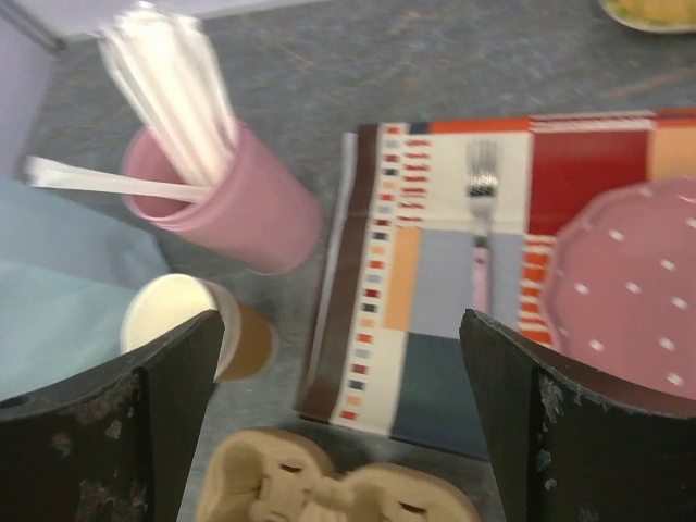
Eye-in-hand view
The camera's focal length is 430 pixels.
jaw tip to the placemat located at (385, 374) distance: 9.5 in
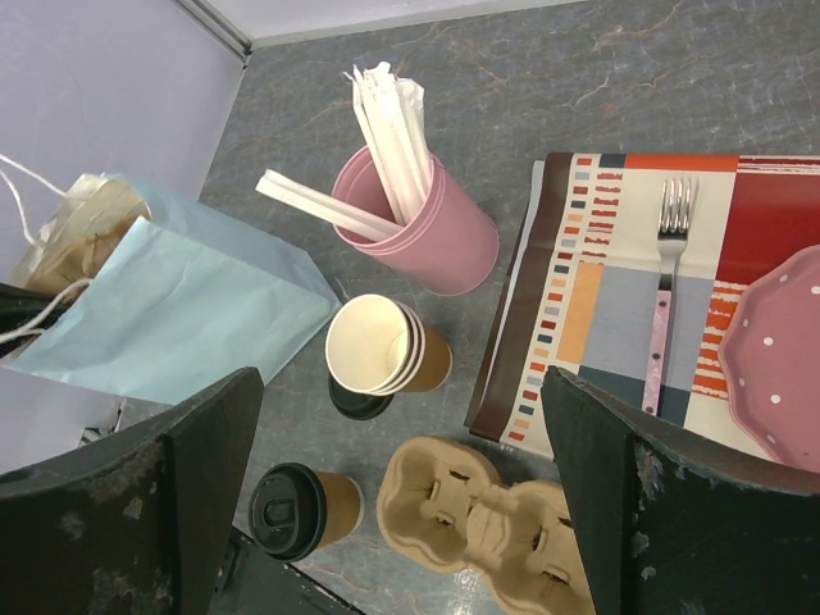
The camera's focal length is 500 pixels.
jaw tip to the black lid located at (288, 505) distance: 14.5 in
